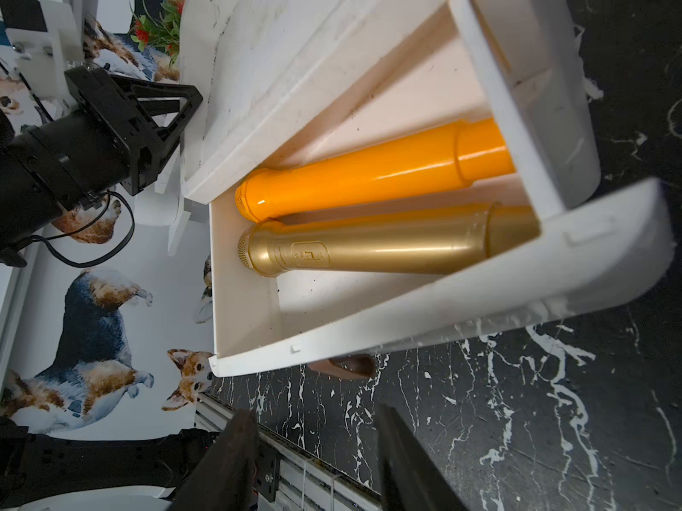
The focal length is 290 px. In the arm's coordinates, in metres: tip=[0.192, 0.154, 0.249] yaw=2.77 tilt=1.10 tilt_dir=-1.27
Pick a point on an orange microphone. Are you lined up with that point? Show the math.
Orange microphone: pixel (434, 160)
Spot straight below the gripper: (331, 425)
Offset right in the picture ≈ 0.020 m
Offset up in the picture ≈ 0.108 m
Picture right, in the arm's axes = (cos(yaw), sin(yaw)) = (cos(2.77), sin(2.77)) = (-0.932, 0.363)
Picture up, in the arm's axes = (-sin(yaw), cos(yaw)) = (-0.363, -0.932)
Move = offset right × picture right + offset up × picture up = 0.020 × (-0.932, 0.363) + 0.108 × (-0.363, -0.932) = (-0.058, -0.093) m
New position = tip + move = (0.192, 0.154) + (-0.058, -0.093) = (0.134, 0.061) m
Distance to move = √((-0.058)² + (-0.093)²) = 0.110 m
Lined up (within 0.02 m)? 0.110 ≥ 0.02, so no
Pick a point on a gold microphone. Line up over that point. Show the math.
Gold microphone: pixel (440, 240)
Spot straight below the gripper: (331, 425)
Offset right in the picture ≈ 0.018 m
Offset up in the picture ≈ 0.069 m
Picture right, in the arm's axes = (cos(yaw), sin(yaw)) = (cos(2.77), sin(2.77)) = (-0.932, 0.363)
Picture up, in the arm's axes = (-sin(yaw), cos(yaw)) = (-0.363, -0.932)
Move = offset right × picture right + offset up × picture up = 0.018 × (-0.932, 0.363) + 0.069 × (-0.363, -0.932) = (-0.042, -0.058) m
New position = tip + move = (0.192, 0.154) + (-0.042, -0.058) = (0.150, 0.096) m
Distance to move = √((-0.042)² + (-0.058)²) = 0.072 m
Lined up before the move (within 0.02 m)? 0.072 ≥ 0.02, so no
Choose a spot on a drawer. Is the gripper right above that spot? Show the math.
Drawer: pixel (307, 87)
Spot straight below the gripper: (331, 425)
Offset right in the picture ≈ -0.009 m
Offset up in the picture ≈ 0.136 m
Picture right, in the arm's axes = (cos(yaw), sin(yaw)) = (cos(2.77), sin(2.77)) = (-0.932, 0.363)
Picture up, in the arm's axes = (-sin(yaw), cos(yaw)) = (-0.363, -0.932)
Move = offset right × picture right + offset up × picture up = -0.009 × (-0.932, 0.363) + 0.136 × (-0.363, -0.932) = (-0.041, -0.130) m
New position = tip + move = (0.192, 0.154) + (-0.041, -0.130) = (0.151, 0.024) m
Distance to move = √((-0.041)² + (-0.130)²) = 0.136 m
Lined up (within 0.02 m)? 0.136 ≥ 0.02, so no
